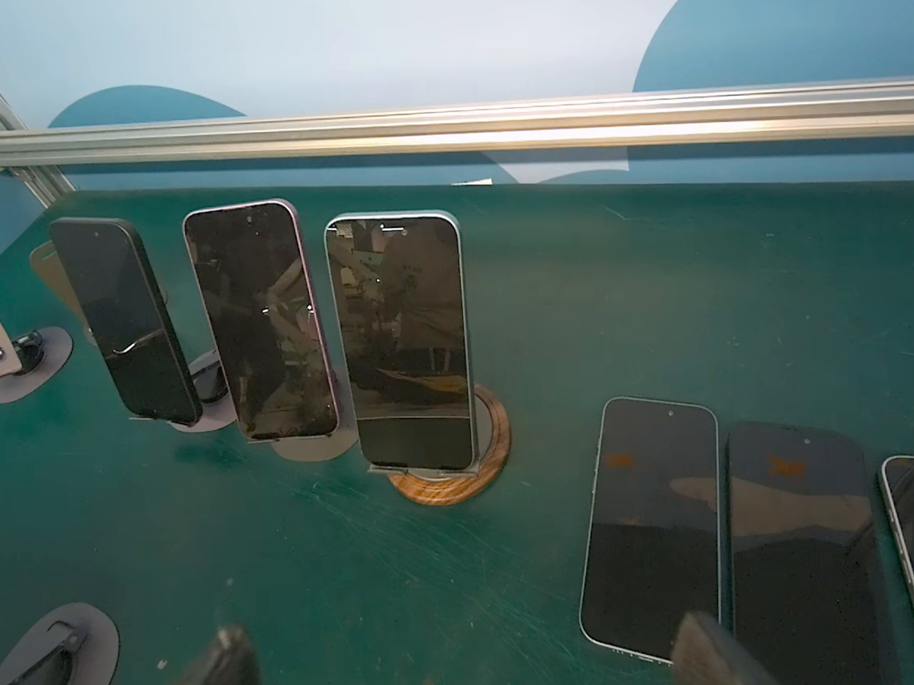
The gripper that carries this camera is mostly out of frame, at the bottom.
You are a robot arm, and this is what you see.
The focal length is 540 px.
Q: Measure the sideways offset of the round wooden stand at [494, 432] from the jaws.
1. right by 0.030 m
2. left by 0.030 m
A: 1
Q: From the fingertips, how far forward (along the gripper axis) is the round wooden stand at [494, 432]?
1. 0.401 m
2. 0.245 m
3. 0.149 m
A: 2
Q: What side-to-side motion aligns the claw with the dark-screened upright phone at [406, 340]?
1. right by 0.024 m
2. left by 0.024 m
A: 2
Q: Tell me the distance from the viewpoint to the dark-screened upright phone at [406, 340].
1. 0.068 m
2. 0.292 m
3. 0.607 m
4. 0.141 m
A: 2
